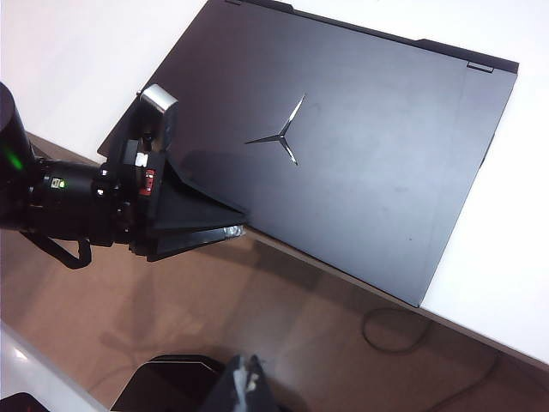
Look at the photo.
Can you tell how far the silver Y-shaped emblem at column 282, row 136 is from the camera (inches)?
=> 15.6in
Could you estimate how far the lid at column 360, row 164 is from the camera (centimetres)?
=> 36.8cm
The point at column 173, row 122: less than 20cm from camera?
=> no
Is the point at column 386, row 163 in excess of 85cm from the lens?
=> no
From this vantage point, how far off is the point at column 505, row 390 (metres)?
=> 0.936m
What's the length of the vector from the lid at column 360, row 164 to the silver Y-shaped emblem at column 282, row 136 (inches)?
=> 3.3in
